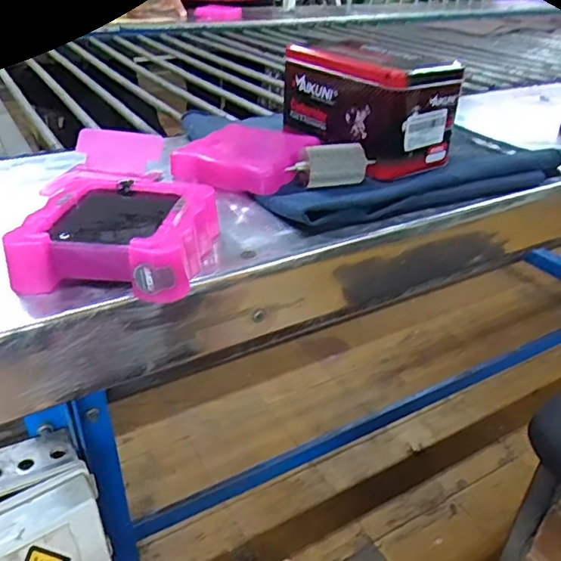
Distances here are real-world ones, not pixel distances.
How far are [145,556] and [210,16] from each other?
53.69 inches

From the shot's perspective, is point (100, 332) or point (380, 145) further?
point (380, 145)

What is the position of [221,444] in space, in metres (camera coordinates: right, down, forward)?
(-0.128, 0.359, 1.195)

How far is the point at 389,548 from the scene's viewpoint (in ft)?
3.284

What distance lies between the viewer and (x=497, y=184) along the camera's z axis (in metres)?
0.484

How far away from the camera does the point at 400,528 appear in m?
1.029

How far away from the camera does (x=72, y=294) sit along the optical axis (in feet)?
1.094

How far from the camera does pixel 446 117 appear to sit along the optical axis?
1.600ft

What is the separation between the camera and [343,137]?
0.507 meters

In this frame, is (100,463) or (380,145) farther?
(100,463)

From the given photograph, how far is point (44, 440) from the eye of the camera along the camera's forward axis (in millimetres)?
678

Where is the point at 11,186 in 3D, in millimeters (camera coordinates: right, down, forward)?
(-232, -81, 473)

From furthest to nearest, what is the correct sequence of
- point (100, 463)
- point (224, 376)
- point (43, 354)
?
point (224, 376) → point (100, 463) → point (43, 354)

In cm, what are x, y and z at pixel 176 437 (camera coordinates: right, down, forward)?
(-22.3, 33.6, 117.5)

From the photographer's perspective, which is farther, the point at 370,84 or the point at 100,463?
the point at 100,463

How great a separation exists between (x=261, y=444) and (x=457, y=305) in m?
0.677

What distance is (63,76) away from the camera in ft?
2.956

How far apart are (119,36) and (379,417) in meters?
1.052

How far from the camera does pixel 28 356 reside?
310 mm

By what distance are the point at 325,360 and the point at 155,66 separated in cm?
81.2

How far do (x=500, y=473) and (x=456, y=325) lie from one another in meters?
0.535

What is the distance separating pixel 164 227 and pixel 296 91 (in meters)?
0.275

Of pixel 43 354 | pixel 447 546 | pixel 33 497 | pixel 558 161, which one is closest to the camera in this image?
pixel 43 354
